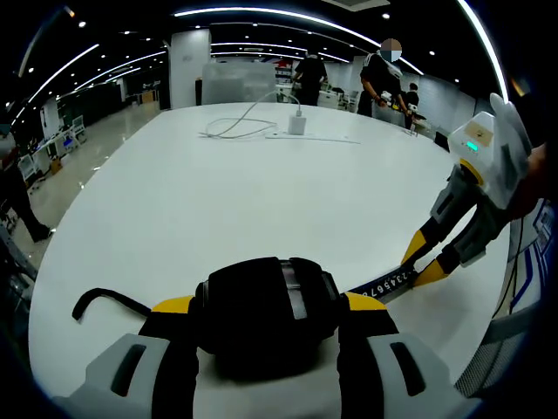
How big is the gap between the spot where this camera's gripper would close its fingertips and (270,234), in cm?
9.5

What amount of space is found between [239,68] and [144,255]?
1070mm

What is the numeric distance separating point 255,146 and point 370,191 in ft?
0.83

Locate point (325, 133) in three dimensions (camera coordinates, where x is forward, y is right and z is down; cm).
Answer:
(50.9, 15.4, -23.8)

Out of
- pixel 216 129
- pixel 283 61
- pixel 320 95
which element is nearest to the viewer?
pixel 216 129

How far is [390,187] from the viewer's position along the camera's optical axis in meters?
0.32

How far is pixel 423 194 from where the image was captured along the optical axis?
0.32 meters

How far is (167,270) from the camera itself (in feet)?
0.51

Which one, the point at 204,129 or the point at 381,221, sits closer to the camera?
the point at 381,221

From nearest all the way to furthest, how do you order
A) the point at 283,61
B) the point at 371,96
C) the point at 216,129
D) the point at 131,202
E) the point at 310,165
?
the point at 131,202, the point at 310,165, the point at 216,129, the point at 371,96, the point at 283,61

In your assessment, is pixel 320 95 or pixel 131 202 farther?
pixel 320 95

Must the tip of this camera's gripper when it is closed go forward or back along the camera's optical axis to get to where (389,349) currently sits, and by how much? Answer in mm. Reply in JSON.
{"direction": "back", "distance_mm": 69}

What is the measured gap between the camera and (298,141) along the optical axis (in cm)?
43.0

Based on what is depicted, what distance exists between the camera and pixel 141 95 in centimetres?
333.0

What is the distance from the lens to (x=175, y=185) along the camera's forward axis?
0.26 m

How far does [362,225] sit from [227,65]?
1.07 metres

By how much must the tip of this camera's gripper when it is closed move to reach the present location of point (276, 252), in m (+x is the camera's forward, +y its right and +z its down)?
(0.071, -0.001, -0.017)

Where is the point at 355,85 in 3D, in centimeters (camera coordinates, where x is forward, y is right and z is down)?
(453.5, 262.2, -414.6)

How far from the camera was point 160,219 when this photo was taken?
20.1cm

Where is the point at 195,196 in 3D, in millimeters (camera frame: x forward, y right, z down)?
(240, -110, -22)

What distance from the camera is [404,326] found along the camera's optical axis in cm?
12.4

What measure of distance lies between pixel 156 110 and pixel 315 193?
5.08m

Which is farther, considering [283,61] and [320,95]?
[283,61]

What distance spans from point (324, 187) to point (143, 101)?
5.77 metres

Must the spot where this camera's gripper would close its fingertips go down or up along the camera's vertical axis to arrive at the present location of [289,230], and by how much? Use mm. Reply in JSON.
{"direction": "up", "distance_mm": 39}

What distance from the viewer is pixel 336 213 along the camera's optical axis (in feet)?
0.79

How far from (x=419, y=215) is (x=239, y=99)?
1.01 metres
